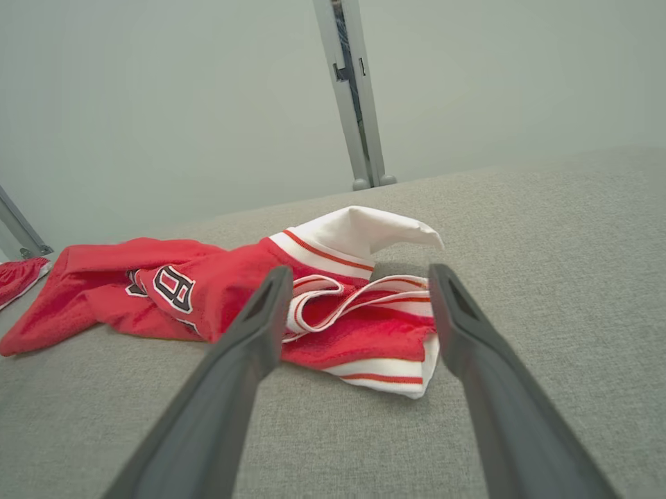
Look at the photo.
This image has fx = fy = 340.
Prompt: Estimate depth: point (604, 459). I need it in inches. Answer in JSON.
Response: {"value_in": 6.3}

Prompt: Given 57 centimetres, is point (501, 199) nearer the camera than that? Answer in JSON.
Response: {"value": true}

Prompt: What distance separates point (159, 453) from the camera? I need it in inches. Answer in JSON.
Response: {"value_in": 2.2}

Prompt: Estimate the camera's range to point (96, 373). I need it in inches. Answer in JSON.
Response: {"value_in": 11.5}

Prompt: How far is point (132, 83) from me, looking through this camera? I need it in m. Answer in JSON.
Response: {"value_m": 0.787}

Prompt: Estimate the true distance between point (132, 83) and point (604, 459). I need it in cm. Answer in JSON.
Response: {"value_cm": 98.5}

